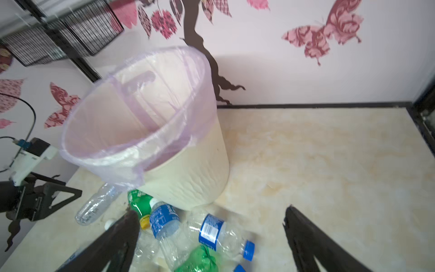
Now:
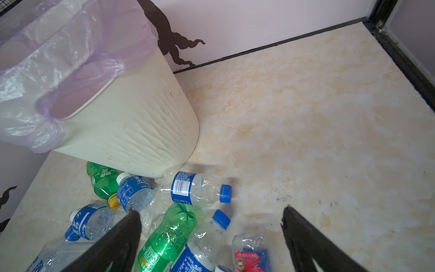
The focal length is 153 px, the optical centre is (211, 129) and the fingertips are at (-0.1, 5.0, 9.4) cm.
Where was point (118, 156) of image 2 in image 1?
[165, 194]
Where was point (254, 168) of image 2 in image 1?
[278, 230]
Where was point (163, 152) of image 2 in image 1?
[199, 195]
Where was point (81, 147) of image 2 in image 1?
[145, 187]
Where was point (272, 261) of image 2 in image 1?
out of view
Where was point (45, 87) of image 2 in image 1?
[148, 157]
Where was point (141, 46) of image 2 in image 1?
[209, 121]
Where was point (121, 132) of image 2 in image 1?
[176, 181]
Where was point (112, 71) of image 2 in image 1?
[187, 143]
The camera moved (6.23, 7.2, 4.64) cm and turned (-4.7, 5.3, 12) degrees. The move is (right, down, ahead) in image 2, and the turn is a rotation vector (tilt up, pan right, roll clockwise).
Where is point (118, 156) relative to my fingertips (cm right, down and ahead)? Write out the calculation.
Same point in image 1: (165, 194)
Lens distortion: small
Without the rotation = (165, 194) rotated by (4.7, -5.3, -12) degrees = (164, 191)
Shift in x = 164 − 118 = 46 px
Pixels from centre = 164 − 211 = -47 px
Depth = (focal length × move right − pixels from centre × move ahead) / shift = (153 × 6.23 − (-47) × 4.64) / 46 = (953.19 − (-218.08)) / 46 = 1171.27 / 46 = 25.5 cm
Right of the camera ≈ -15.6 cm
Down from the camera ≈ 4.3 cm
Offset = (right, down, depth) − fingertips = (-15.6, 4.3, 25.5) − (-0.1, 5.0, 9.4) = (-15.5, -0.7, 16.1) cm
Between the fingers? no
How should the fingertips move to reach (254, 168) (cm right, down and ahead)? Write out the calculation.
Same point in image 1: (278, 230)
Lens distortion: small, but non-square pixels can throw off triangulation
Depth ≈ 31.6 cm
Right of the camera ≈ 9.0 cm
Down from the camera ≈ 7.6 cm
Offset = (right, down, depth) − fingertips = (9.0, 7.6, 31.6) − (-0.1, 5.0, 9.4) = (9.1, 2.6, 22.2) cm
Between the fingers? no
